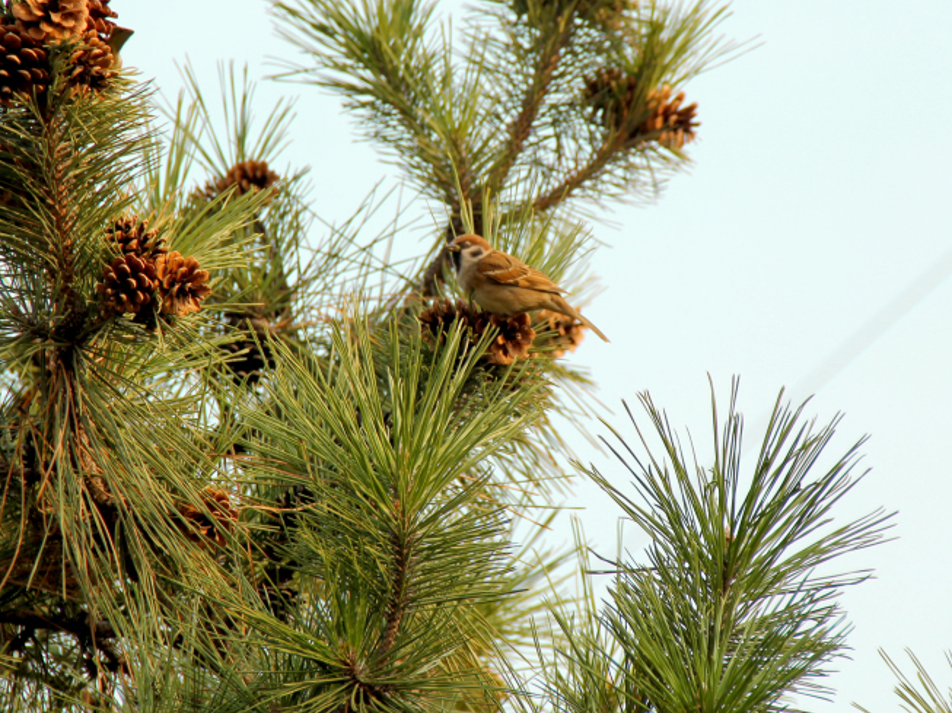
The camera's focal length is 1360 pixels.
In this image, the depth of the bird near (508, 283) is roughly 103 cm.
Depth-wise, of the spot at pixel (793, 481) and the spot at pixel (86, 438), the nearer is the spot at pixel (793, 481).
The estimated depth of the spot at pixel (94, 180) from the camera is 93 cm.
The range from the camera to the spot at pixel (94, 394) is 94 cm.
The segment joining the spot at pixel (94, 180) and the bird near (508, 283) has a length of 31 cm.
